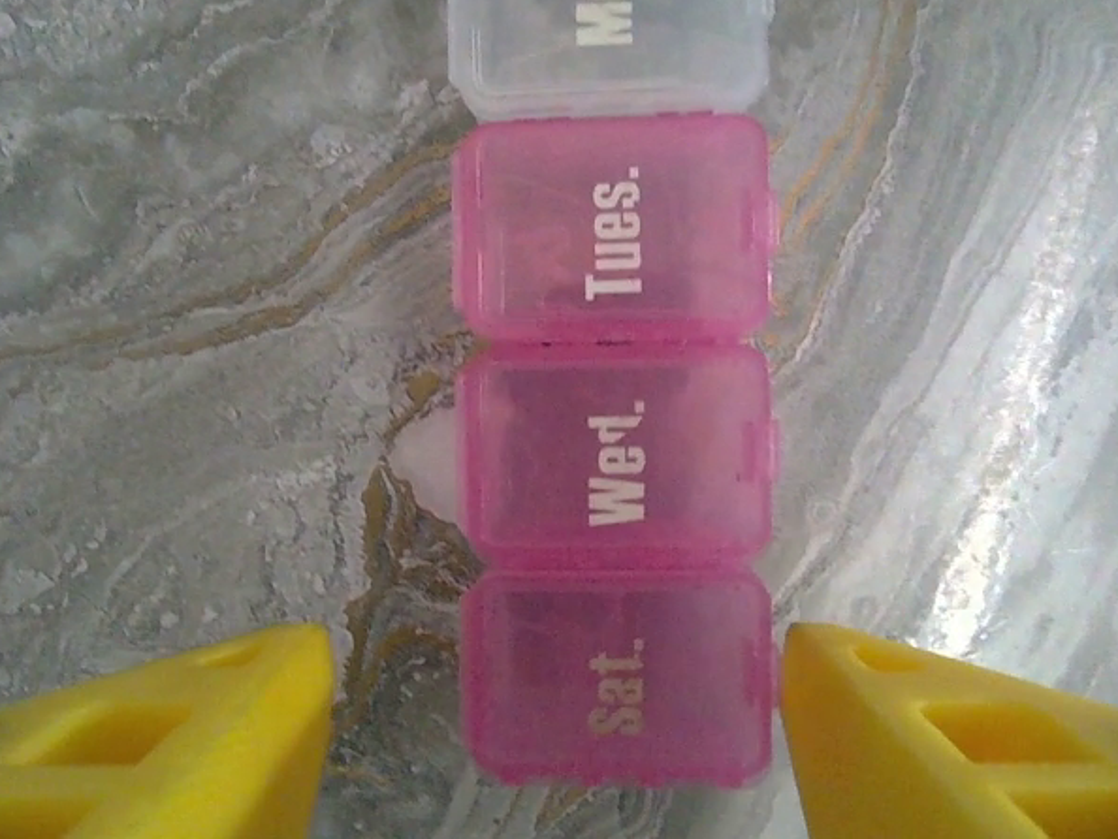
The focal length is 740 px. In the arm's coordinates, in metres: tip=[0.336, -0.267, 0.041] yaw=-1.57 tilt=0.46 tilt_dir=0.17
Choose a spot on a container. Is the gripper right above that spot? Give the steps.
Container: pixel (612, 463)
Where the gripper would land: (556, 666)
Error right in the image ~ 0.007 m
Error up in the image ~ 0.026 m
Image right, in the arm's axes = (cos(yaw), sin(yaw)) = (cos(-1.57), sin(-1.57)) = (0.001, -1.000)
Image up, in the arm's axes = (-sin(yaw), cos(yaw)) = (1.000, 0.001)
Move = error right * image right + error up * image up = 0.007 * (0.001, -1.000) + 0.026 * (1.000, 0.001) = (0.026, -0.007) m
New position = tip + move = (0.336, -0.267) + (0.026, -0.007) = (0.362, -0.274) m
Distance to move = sqrt(0.026**2 + (-0.007)**2) = 0.027 m
Lined up (within 0.02 m)? 0.027 >= 0.02, so no
